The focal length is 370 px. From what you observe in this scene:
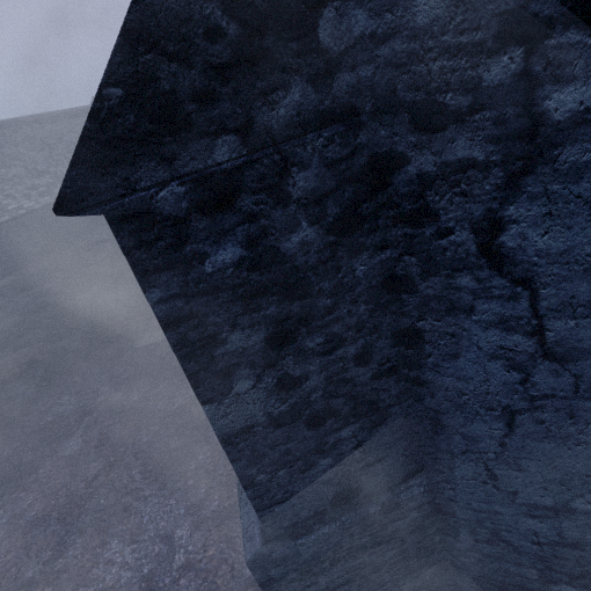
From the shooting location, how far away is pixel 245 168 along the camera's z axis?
1548 mm

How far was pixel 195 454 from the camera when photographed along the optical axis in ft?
21.1

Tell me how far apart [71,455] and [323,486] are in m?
6.73

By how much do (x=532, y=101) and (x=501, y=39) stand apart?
25cm

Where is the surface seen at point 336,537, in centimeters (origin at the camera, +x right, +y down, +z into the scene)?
(28, 169, 273)

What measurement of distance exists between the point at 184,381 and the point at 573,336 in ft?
25.1

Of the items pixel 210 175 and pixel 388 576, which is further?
pixel 388 576

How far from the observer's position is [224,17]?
128 centimetres

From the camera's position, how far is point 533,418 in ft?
7.06

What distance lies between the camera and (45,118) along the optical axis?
2959 centimetres

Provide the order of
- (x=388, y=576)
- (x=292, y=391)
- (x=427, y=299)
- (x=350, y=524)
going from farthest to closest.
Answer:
(x=388, y=576)
(x=350, y=524)
(x=292, y=391)
(x=427, y=299)

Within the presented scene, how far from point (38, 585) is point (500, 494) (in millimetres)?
6134

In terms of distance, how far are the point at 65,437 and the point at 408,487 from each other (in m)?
7.57

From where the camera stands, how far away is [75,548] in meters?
5.49

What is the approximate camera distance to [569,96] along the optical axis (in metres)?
1.33

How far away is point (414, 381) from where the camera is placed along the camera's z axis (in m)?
2.31

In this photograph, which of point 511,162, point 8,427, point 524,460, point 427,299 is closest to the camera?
point 511,162

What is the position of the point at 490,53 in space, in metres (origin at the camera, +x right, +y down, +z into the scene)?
(0.71, -0.88, 1.34)

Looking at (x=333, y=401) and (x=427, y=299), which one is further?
(x=333, y=401)

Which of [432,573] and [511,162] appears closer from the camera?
[511,162]

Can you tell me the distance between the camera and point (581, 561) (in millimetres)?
2630

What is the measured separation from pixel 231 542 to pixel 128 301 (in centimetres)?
1002

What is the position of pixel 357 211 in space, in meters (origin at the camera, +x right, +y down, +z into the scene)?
(0.29, -0.40, 1.76)
